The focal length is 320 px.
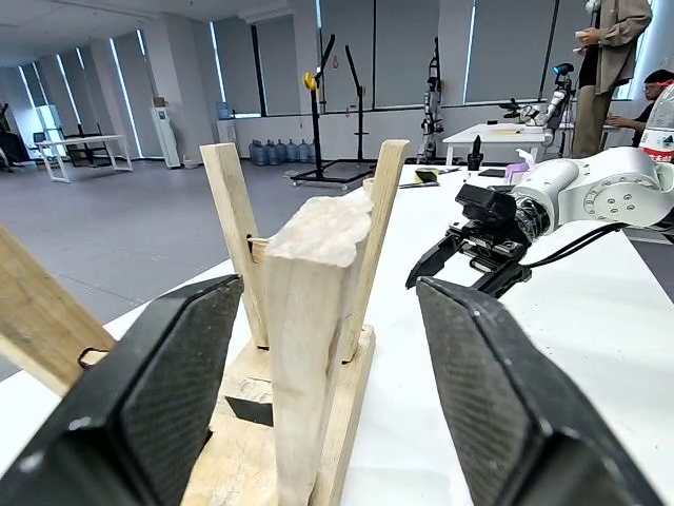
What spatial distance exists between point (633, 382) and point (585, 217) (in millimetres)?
173

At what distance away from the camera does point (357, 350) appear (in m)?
0.327

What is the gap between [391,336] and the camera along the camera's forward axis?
15.59 inches

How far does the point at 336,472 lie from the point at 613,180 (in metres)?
0.350

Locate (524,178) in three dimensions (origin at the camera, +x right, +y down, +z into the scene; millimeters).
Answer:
(205, -99, 348)

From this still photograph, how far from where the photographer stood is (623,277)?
50.6 cm

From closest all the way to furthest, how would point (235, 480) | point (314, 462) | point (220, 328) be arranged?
point (220, 328), point (314, 462), point (235, 480)

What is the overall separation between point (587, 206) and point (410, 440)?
0.929 ft

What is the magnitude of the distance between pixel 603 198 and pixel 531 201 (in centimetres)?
6.4

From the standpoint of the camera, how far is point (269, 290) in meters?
0.102

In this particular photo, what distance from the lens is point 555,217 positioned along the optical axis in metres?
0.326

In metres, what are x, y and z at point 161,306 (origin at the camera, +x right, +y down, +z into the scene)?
(-0.038, 0.008, 0.070)

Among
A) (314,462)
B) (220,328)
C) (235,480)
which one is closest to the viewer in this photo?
(220,328)

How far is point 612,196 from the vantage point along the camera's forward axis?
0.303 metres

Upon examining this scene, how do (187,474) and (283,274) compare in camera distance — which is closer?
(187,474)

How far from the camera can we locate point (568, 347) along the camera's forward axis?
1.212 feet

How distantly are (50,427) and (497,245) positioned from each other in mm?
327

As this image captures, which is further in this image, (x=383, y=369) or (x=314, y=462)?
(x=383, y=369)

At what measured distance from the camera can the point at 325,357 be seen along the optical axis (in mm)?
113

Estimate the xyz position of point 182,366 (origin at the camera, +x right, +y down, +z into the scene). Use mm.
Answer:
(-32, 20, 66)

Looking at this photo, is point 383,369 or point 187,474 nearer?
point 187,474

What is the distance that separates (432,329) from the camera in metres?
0.091

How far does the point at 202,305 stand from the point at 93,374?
0.083 ft
